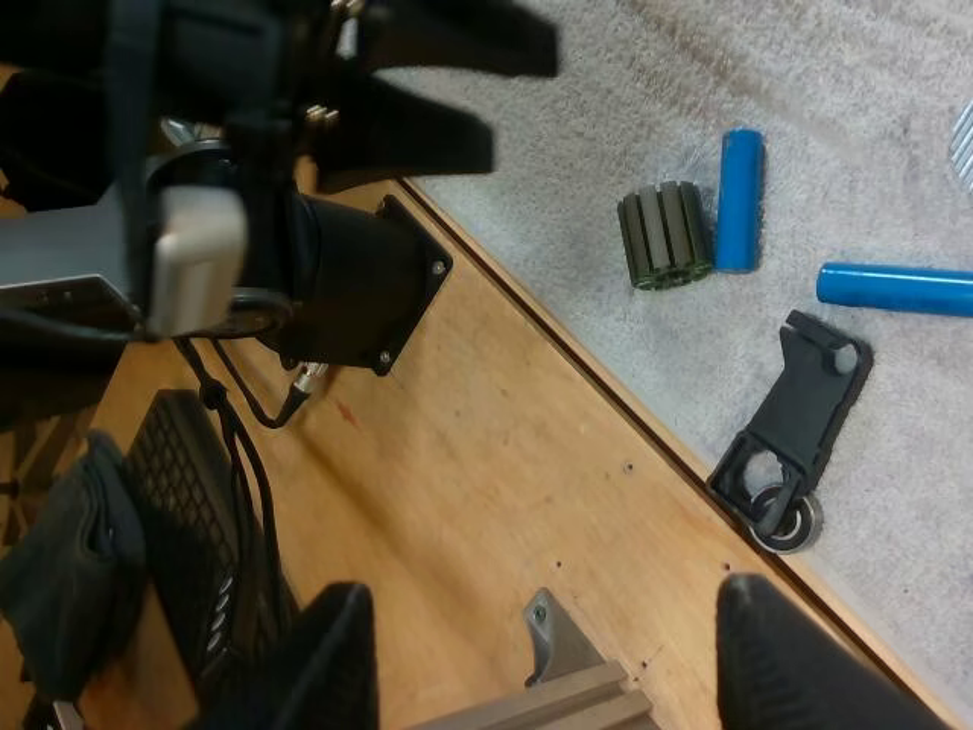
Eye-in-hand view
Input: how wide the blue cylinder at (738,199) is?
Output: 0.021 m
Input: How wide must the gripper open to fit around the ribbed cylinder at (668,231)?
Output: 0.043 m
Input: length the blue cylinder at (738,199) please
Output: 0.065 m
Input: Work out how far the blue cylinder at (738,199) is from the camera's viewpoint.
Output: 0.428 m
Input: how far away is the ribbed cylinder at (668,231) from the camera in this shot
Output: 0.430 m
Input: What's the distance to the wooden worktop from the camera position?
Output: 0.526 m
